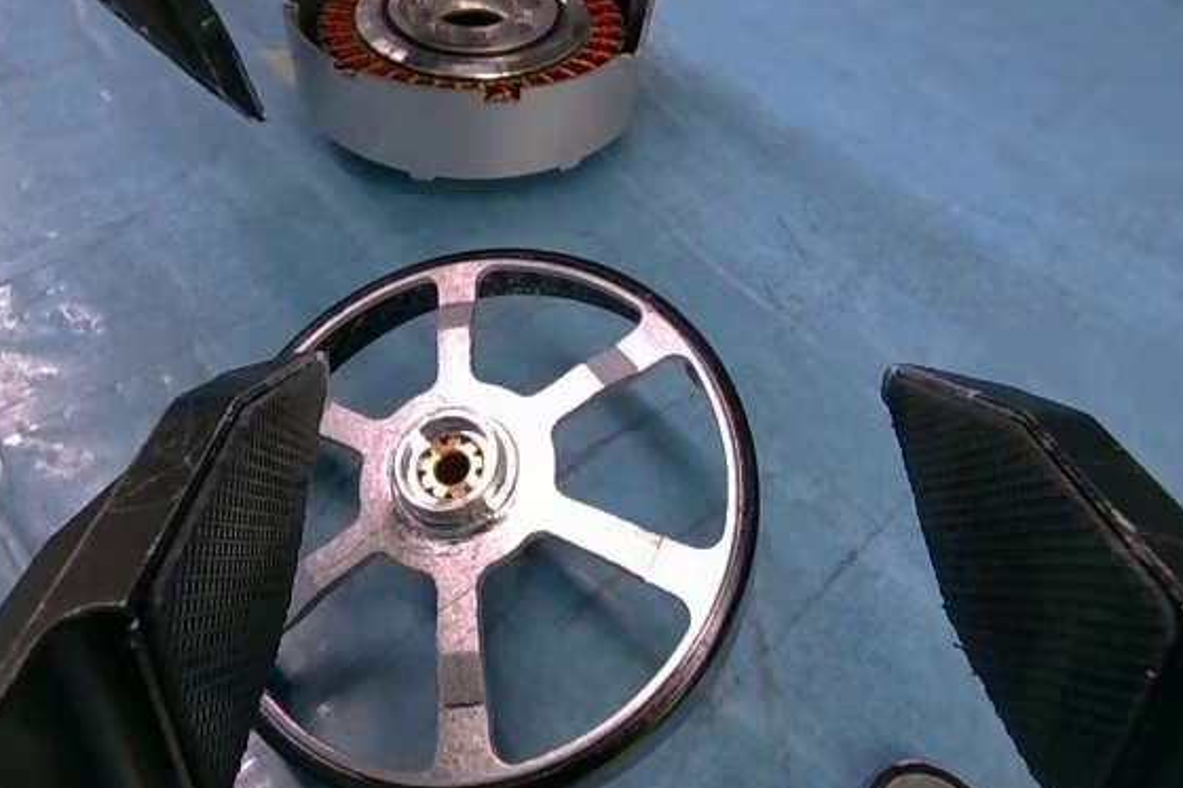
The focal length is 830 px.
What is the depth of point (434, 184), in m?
0.212
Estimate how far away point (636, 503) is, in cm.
15.2
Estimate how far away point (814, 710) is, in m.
0.127
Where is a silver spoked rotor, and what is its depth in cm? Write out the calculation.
Location: (461, 495)
Edges: (361, 515), (752, 543)
Apparent size = √((752 − 361)² + (543 − 515)²) = 392 px
Real size ≈ 5.6 cm
Distance = focal length × real size / apparent size = 830 × 5.6 / 392 = 11.9 cm
